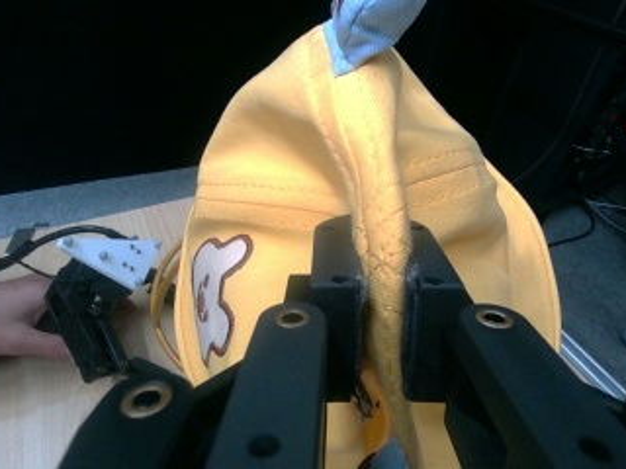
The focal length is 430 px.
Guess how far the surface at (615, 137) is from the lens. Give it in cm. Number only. 162.4
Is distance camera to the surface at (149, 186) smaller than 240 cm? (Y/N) Y
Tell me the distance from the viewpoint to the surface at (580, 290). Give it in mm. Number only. 1391
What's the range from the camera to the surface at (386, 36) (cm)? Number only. 9.4
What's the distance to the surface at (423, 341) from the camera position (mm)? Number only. 79
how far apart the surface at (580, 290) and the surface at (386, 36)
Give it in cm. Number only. 158.5
